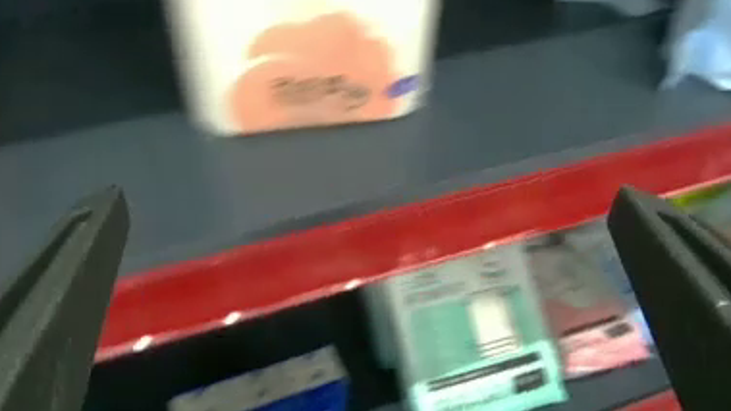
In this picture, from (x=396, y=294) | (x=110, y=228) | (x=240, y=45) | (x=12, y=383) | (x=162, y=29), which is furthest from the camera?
(x=396, y=294)

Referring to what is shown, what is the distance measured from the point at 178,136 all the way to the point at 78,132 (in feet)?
0.227

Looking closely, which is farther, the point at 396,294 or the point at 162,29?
the point at 396,294

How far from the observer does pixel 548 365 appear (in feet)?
2.360

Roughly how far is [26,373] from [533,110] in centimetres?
39.6

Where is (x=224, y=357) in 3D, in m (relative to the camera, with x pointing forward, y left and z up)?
(0.728, 0.169, -0.183)

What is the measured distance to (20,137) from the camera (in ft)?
1.317

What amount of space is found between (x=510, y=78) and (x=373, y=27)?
0.137m

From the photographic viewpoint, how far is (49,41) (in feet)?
1.629

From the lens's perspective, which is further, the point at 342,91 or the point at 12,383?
the point at 342,91

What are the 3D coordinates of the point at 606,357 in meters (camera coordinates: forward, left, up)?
(0.753, -0.285, -0.183)

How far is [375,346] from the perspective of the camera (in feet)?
2.469

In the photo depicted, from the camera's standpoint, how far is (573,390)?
742 millimetres

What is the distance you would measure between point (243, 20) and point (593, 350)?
23.24 inches

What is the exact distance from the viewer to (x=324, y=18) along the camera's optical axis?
1.179ft

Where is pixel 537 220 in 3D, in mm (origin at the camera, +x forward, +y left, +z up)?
(398, -106, -11)

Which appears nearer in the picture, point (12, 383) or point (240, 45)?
point (12, 383)

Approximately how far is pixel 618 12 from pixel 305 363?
1.374 feet

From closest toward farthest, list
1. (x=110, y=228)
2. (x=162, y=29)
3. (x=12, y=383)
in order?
(x=12, y=383)
(x=110, y=228)
(x=162, y=29)

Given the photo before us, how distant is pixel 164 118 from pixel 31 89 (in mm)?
114

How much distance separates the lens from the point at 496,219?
1.267ft

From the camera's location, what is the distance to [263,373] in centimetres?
58.9

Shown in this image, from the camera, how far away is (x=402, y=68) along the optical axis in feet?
1.303
